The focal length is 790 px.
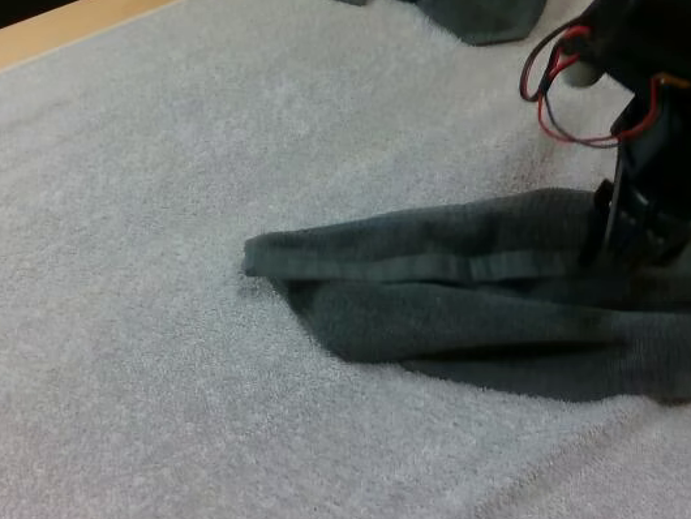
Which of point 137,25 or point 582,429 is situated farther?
point 137,25

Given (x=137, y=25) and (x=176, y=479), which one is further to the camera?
(x=137, y=25)

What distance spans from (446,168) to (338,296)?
0.415ft

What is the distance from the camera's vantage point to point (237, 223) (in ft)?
1.643

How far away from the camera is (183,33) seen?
1.985 ft

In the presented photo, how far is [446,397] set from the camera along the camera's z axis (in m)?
0.423

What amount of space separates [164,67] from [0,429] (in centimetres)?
28.1

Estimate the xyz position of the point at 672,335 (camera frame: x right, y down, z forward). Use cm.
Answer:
(17.8, 4.2, 42.6)

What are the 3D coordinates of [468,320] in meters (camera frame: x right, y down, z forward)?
(0.068, 0.034, 0.438)

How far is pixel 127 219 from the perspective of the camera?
1.666 ft

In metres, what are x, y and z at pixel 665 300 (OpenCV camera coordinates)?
(0.181, 0.023, 0.442)

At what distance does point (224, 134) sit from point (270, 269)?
0.122 m

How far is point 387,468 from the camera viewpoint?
0.402m

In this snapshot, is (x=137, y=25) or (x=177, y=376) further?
(x=137, y=25)

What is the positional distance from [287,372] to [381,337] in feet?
0.183

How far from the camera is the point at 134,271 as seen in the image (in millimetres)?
484

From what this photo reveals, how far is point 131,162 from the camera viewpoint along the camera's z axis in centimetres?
53.5

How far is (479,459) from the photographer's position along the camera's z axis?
0.402m

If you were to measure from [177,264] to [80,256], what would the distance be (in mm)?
60

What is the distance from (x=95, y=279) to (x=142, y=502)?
0.473 ft

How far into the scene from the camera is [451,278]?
0.457 metres
